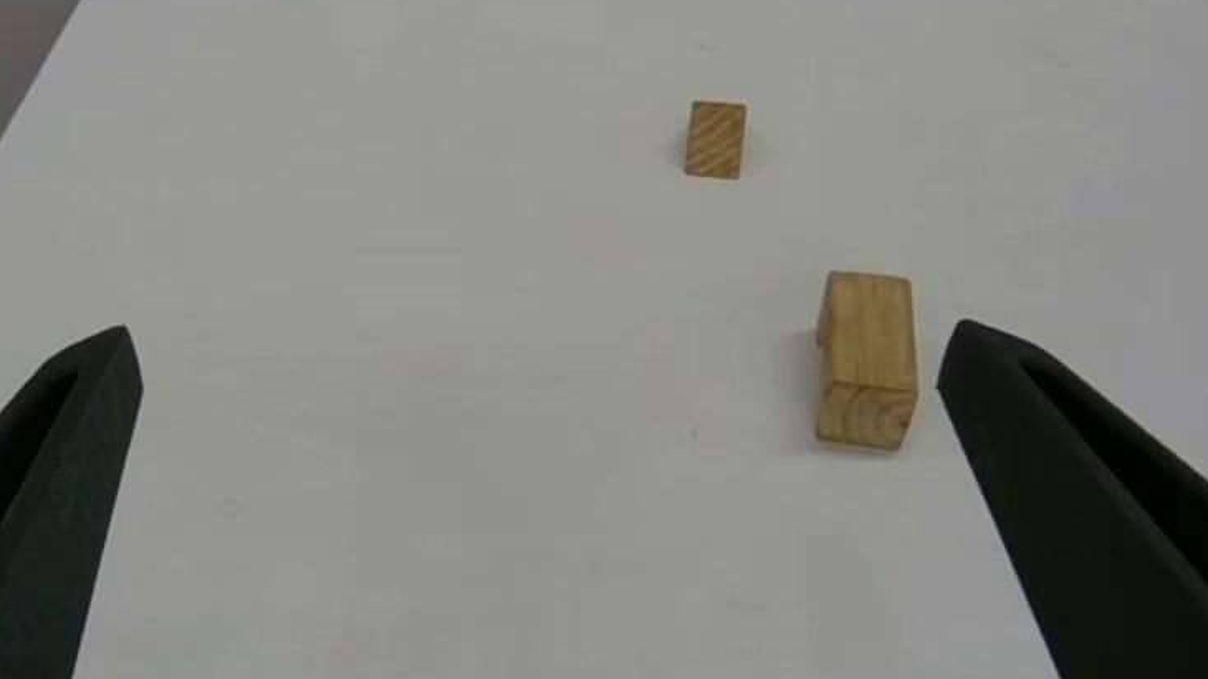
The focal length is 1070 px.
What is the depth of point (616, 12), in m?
0.61
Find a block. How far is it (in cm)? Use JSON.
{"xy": [862, 328], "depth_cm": 37.6}
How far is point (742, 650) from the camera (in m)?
0.33
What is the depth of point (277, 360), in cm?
42.2
